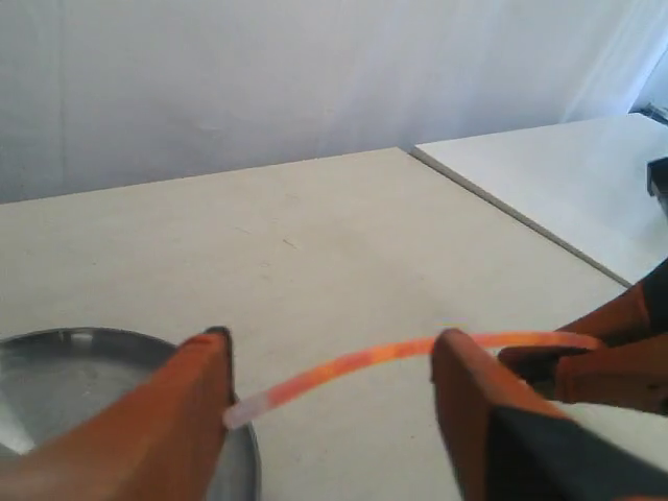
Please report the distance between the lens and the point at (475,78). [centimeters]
125cm
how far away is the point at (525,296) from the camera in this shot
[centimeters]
71cm
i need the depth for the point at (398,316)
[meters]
0.59m
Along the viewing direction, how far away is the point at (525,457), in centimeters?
7cm
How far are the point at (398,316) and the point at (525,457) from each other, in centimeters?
53cm
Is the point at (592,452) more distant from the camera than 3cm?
Yes
